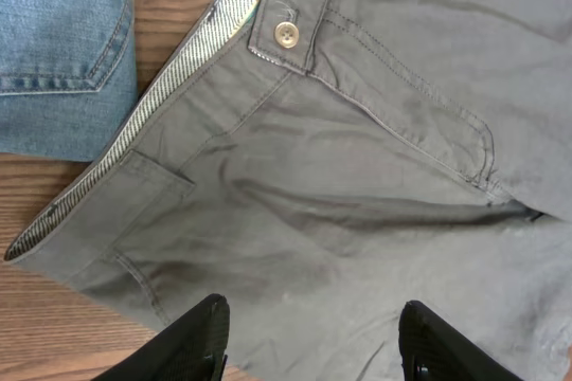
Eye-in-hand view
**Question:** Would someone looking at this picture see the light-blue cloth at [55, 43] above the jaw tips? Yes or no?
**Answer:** Yes.

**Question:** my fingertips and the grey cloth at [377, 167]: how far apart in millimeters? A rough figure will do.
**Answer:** 185 mm in a straight line.

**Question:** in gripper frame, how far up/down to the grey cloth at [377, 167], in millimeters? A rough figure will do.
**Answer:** It's 29 mm down in the gripper's frame.

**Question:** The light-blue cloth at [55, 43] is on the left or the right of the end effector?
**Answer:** For the light-blue cloth at [55, 43], it's left.

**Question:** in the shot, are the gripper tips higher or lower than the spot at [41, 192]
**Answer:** In the shot, the gripper tips appear lower than the spot at [41, 192].

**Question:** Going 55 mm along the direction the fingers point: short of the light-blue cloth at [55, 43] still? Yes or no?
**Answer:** yes

